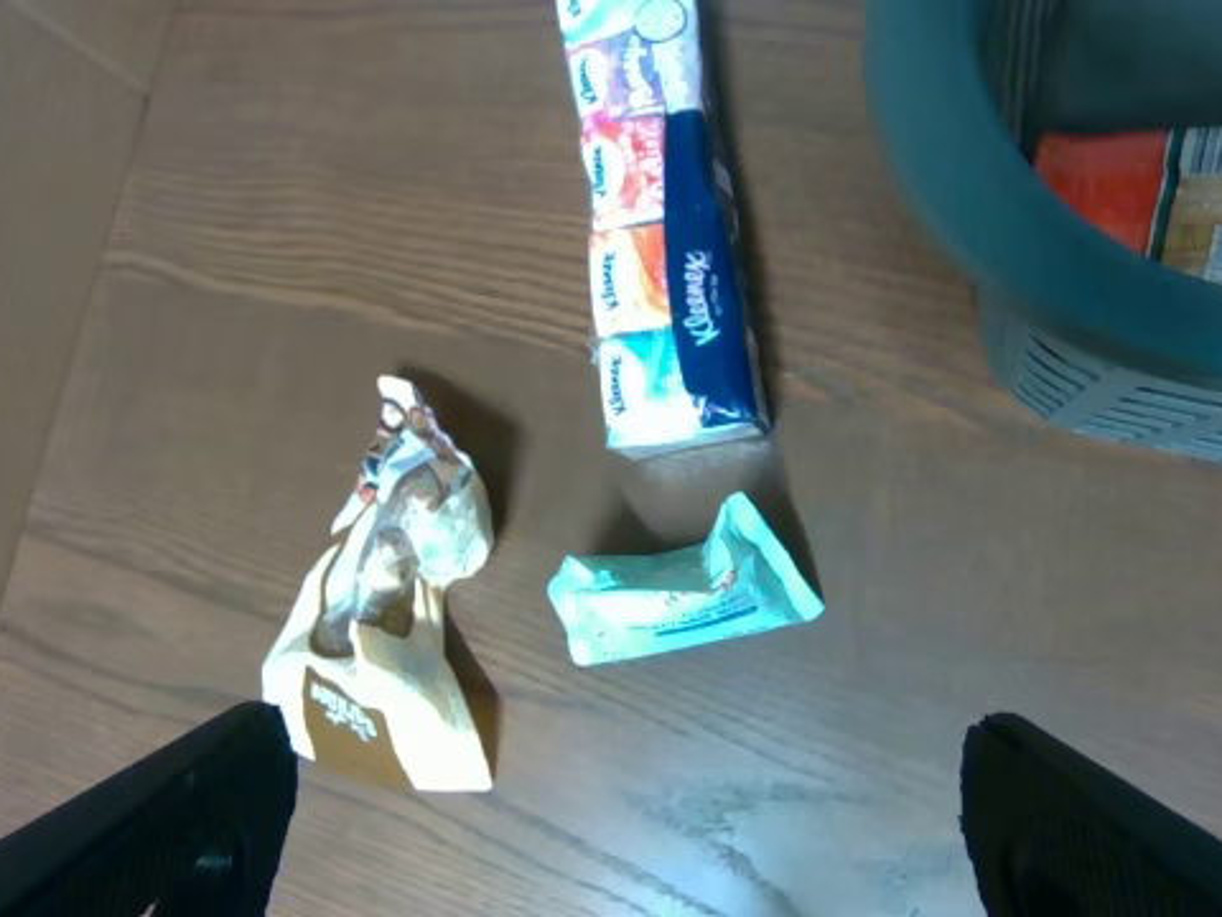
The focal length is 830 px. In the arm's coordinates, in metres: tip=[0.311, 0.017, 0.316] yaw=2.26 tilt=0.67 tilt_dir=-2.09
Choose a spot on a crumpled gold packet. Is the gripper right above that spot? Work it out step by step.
Crumpled gold packet: pixel (398, 612)
Spot straight below the gripper: (802, 633)
Offset right in the picture ≈ -0.210 m
Offset up in the picture ≈ 0.007 m
Picture right, in the arm's axes = (cos(yaw), sin(yaw)) = (cos(2.26), sin(2.26)) = (-0.636, 0.772)
Picture up, in the arm's axes = (-sin(yaw), cos(yaw)) = (-0.772, -0.636)
Move = offset right · picture right + offset up · picture up = -0.210 · (-0.636, 0.772) + 0.007 · (-0.772, -0.636) = (0.128, -0.167) m
Target = tip + move = (0.311, 0.017) + (0.128, -0.167) = (0.439, -0.150) m
Distance to move = √(0.128² + (-0.167)²) = 0.210 m
Lined up (within 0.02 m)? 0.210 ≥ 0.02, so no
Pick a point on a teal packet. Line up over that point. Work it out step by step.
Teal packet: pixel (683, 592)
Spot straight below the gripper: (802, 633)
Offset right in the picture ≈ -0.049 m
Offset up in the picture ≈ 0.019 m
Picture right, in the arm's axes = (cos(yaw), sin(yaw)) = (cos(2.26), sin(2.26)) = (-0.636, 0.772)
Picture up, in the arm's axes = (-sin(yaw), cos(yaw)) = (-0.772, -0.636)
Move = offset right · picture right + offset up · picture up = -0.049 · (-0.636, 0.772) + 0.019 · (-0.772, -0.636) = (0.016, -0.050) m
Target = tip + move = (0.311, 0.017) + (0.016, -0.050) = (0.327, -0.033) m
Distance to move = √(0.016² + (-0.050)²) = 0.052 m
Lined up already (within 0.02 m)? 0.052 ≥ 0.02, so no
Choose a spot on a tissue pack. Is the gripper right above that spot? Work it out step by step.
Tissue pack: pixel (668, 230)
Spot straight below the gripper: (802, 633)
Offset right in the picture ≈ -0.055 m
Offset up in the picture ≈ 0.188 m
Picture right, in the arm's axes = (cos(yaw), sin(yaw)) = (cos(2.26), sin(2.26)) = (-0.636, 0.772)
Picture up, in the arm's axes = (-sin(yaw), cos(yaw)) = (-0.772, -0.636)
Move = offset right · picture right + offset up · picture up = -0.055 · (-0.636, 0.772) + 0.188 · (-0.772, -0.636) = (-0.110, -0.162) m
Target = tip + move = (0.311, 0.017) + (-0.110, -0.162) = (0.201, -0.145) m
Distance to move = √((-0.110)² + (-0.162)²) = 0.196 m
Lined up (within 0.02 m)? 0.196 ≥ 0.02, so no
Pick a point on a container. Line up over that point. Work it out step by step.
Container: pixel (1131, 281)
Spot straight below the gripper: (802, 633)
Offset right in the picture ≈ 0.073 m
Offset up in the picture ≈ 0.070 m
Picture right, in the arm's axes = (cos(yaw), sin(yaw)) = (cos(2.26), sin(2.26)) = (-0.636, 0.772)
Picture up, in the arm's axes = (-sin(yaw), cos(yaw)) = (-0.772, -0.636)
Move = offset right · picture right + offset up · picture up = 0.073 · (-0.636, 0.772) + 0.070 · (-0.772, -0.636) = (-0.100, 0.012) m
Target = tip + move = (0.311, 0.017) + (-0.100, 0.012) = (0.211, 0.029) m
Distance to move = √((-0.100)² + 0.012²) = 0.101 m
Lined up already (within 0.02 m)? 0.101 ≥ 0.02, so no
